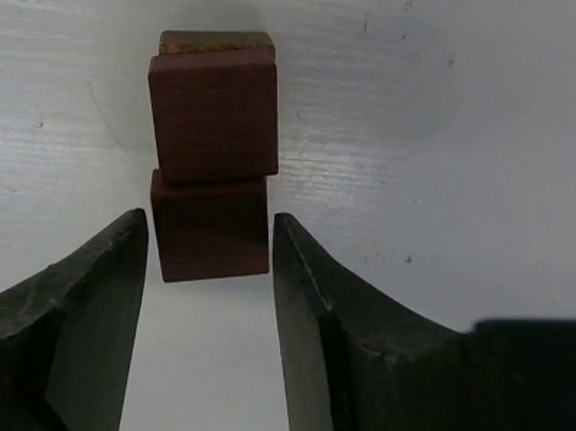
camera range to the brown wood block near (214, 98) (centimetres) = 13.2
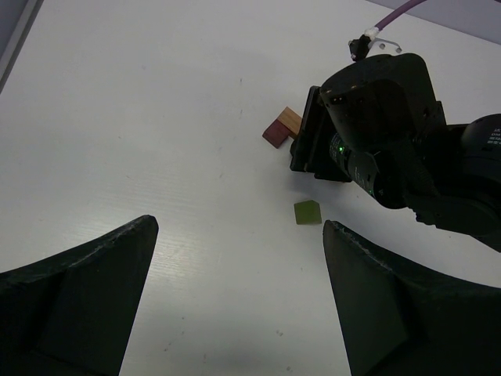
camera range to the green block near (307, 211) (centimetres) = 41.8
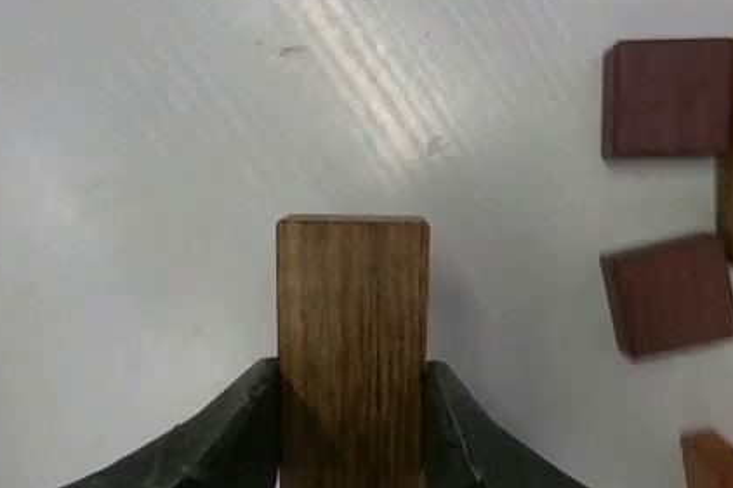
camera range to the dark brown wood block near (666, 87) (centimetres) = 17.3
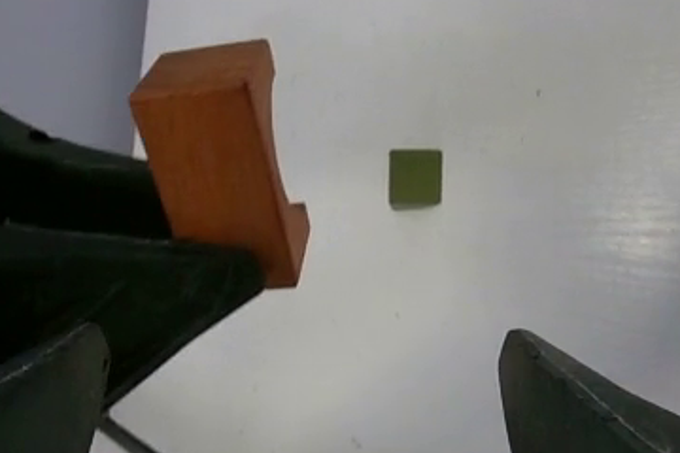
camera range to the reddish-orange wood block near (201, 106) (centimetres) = 17.4
